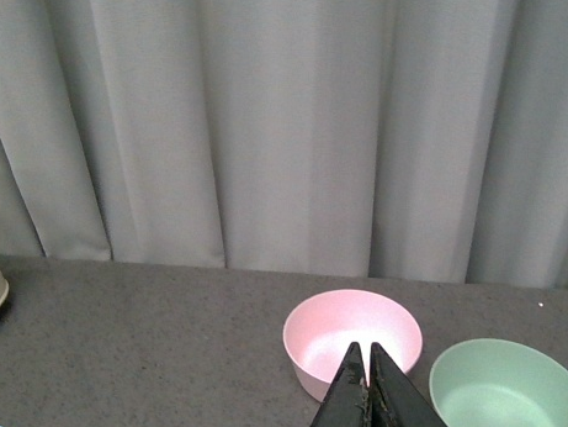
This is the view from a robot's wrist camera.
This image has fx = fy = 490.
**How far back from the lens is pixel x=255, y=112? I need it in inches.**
19.6 in

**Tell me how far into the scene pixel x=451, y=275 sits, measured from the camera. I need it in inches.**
21.9 in

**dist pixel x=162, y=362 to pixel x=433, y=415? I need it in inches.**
16.6 in

